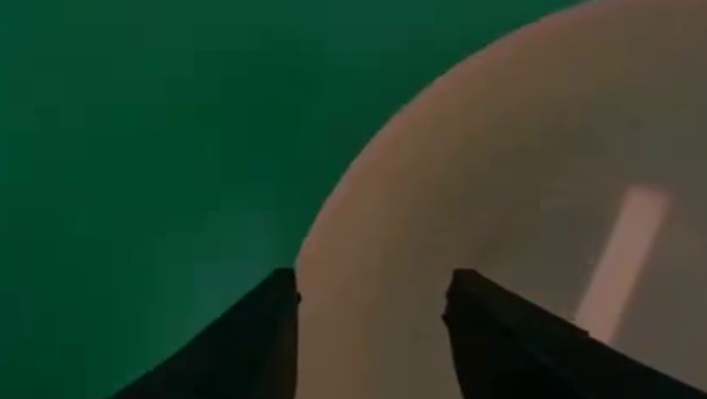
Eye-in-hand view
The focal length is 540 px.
how far away is the tan-orange bowl @ x=594, y=224 from the camera in this shot
[A] 44 mm
[B] 153 mm
[C] 288 mm
[D] 82 mm

[B] 153 mm

If I'm looking through this camera, how far away is the spot at pixel x=215, y=166?
[A] 641 mm
[B] 156 mm
[C] 1298 mm
[D] 316 mm

[B] 156 mm

From where the camera is, is the spot at pixel x=532, y=374 the more distant one compared to the spot at pixel x=604, y=326?
[A] No
[B] Yes

[A] No

Is the spot at pixel x=474, y=304 less than 100 mm away from where the picture was taken?
[A] No
[B] Yes

[B] Yes

Between the tan-orange bowl @ x=594, y=224 and the spot at pixel x=134, y=0, what's the distance?
[A] 292 mm
[B] 67 mm
[C] 140 mm
[D] 607 mm

[C] 140 mm

Depth of the spot at pixel x=134, y=0 from the viewer?
[A] 141 mm
[B] 71 mm

[A] 141 mm

